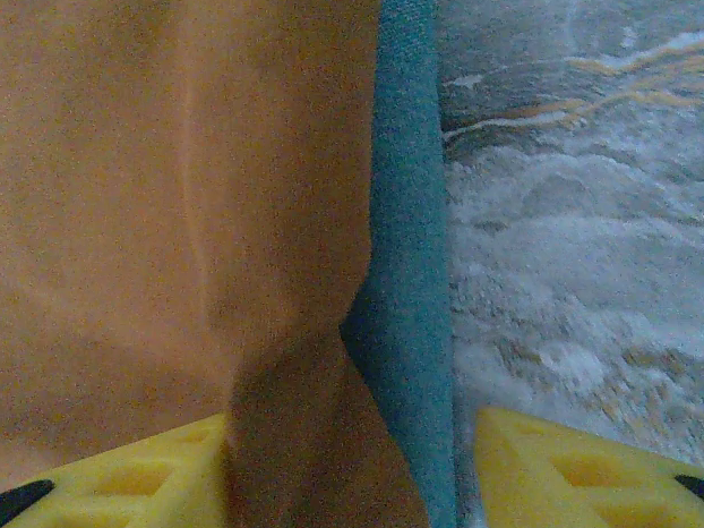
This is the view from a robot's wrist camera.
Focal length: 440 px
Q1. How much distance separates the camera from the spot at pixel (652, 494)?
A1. 2.3 inches

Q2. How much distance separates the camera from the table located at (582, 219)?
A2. 4.6 inches

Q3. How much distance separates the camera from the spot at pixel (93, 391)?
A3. 5.9 inches

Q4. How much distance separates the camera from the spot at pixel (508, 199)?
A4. 5.0 inches

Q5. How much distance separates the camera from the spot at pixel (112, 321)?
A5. 5.7 inches

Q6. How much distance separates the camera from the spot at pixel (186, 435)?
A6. 3.2 inches

